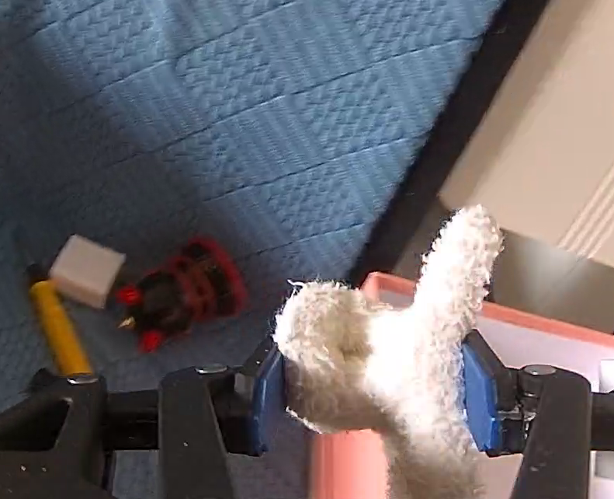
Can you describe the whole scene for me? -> A black gripper with blue pads is holding a fluffy white item near a pinkish-orange open box. To the left, a red-and-black object, a small white block and a yellow pen-like object lie on a blue quilted cloth. A pale surface is visible in the upper right.
Is the surface at (547,123) in front of the surface at (35,256), as seen from the camera? -> yes
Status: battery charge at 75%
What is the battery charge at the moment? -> The battery charge is at 75%.
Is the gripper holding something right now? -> Yes, the gripper has something fuzzy between its jaws.
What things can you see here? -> I can see a fluffy white item in the gripper, a red-and-black object, a small white block, a yellow pen-like object, a blue quilted cloth and a pinkish-orange box.
Next: depth of the point at (87,271) minus depth of the fluffy white plush toy at (386,341). -> Roughly 32.8 centimetres farther from the camera.
